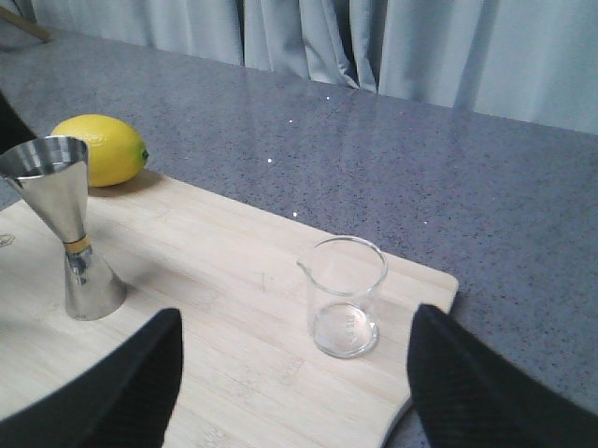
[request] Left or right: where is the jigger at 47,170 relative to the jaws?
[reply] Going by the photo, left.
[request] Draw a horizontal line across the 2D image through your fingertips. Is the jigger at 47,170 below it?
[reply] No.
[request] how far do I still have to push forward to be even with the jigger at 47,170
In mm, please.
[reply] 162 millimetres or so.
